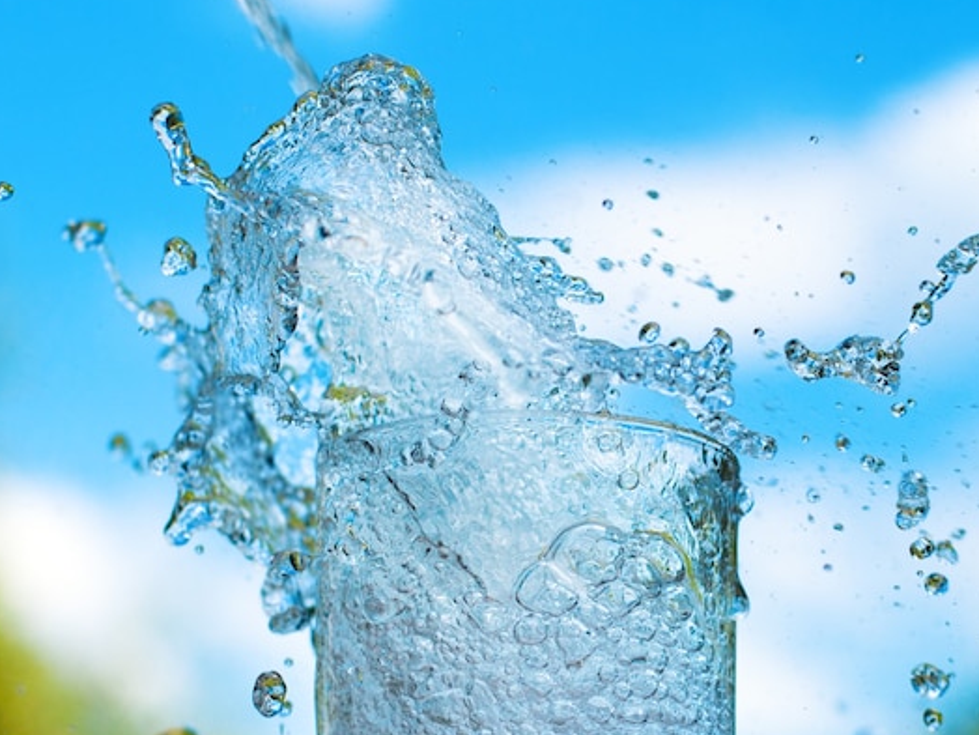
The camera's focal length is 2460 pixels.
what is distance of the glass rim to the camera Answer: 0.47 metres
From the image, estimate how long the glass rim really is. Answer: 0.08 metres
